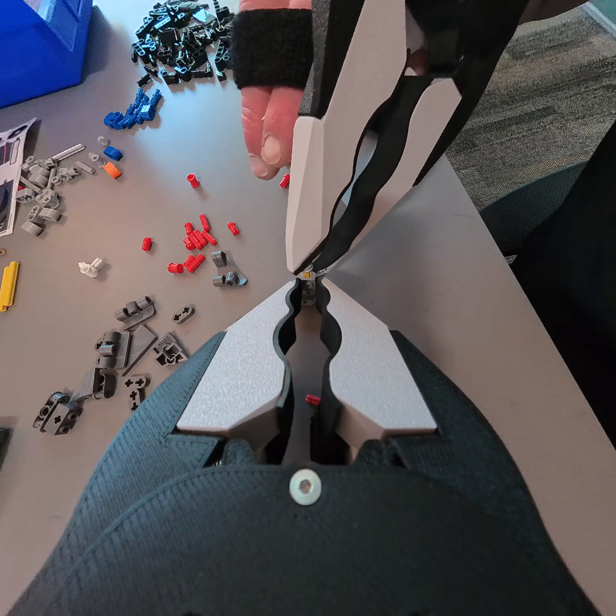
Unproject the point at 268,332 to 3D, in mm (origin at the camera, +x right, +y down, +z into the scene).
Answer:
(-14, 9, 94)

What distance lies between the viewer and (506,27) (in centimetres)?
10.3

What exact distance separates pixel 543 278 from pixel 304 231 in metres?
0.194

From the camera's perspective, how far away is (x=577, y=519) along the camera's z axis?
4.63 inches

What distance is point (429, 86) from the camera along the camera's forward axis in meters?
0.104

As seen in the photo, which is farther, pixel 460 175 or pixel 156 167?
pixel 460 175

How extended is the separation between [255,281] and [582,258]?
21.6 cm

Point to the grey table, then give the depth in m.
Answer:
(416, 283), 0.165 m

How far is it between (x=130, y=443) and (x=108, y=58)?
45.0cm

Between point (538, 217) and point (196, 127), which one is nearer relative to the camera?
point (196, 127)

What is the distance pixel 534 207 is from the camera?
314mm

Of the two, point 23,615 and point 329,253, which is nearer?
point 23,615

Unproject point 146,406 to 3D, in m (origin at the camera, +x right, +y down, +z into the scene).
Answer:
(-0.043, 0.026, 0.068)

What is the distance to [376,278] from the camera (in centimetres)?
17.0

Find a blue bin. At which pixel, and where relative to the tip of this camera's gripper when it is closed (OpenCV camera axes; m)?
(36, 50), offset (-0.271, -0.242, 0.107)

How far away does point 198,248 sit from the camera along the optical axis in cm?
19.3

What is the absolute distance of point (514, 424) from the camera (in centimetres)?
13.3

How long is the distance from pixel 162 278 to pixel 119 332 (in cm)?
4.6

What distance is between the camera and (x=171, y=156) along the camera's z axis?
0.771 feet
